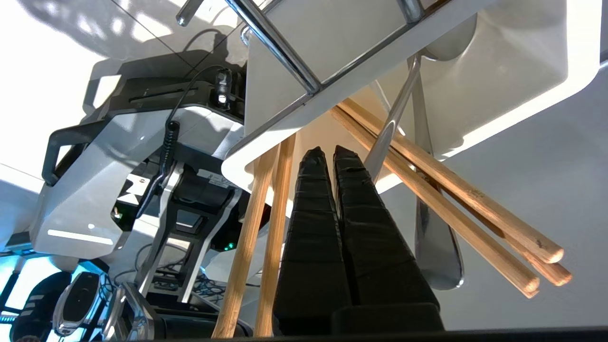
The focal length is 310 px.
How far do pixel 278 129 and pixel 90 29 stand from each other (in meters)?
0.71

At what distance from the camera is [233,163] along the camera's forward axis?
0.15m

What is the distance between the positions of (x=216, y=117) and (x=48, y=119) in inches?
21.28

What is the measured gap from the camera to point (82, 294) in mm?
331

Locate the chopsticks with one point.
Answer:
[453,212]

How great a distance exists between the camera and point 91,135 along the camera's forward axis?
0.55 metres

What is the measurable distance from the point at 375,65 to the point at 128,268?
1.49 metres

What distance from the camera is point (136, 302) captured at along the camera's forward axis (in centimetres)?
53.8

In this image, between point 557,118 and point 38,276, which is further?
point 38,276

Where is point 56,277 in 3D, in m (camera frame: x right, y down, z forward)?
(-0.995, 0.418, 1.243)

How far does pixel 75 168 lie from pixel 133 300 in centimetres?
27.3

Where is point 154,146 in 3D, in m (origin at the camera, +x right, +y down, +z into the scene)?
(-0.267, -0.051, 0.554)

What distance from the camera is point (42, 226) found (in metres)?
0.67

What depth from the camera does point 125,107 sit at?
0.53m

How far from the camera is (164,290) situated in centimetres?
71.9

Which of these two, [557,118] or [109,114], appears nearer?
[557,118]

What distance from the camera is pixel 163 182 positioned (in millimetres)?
678
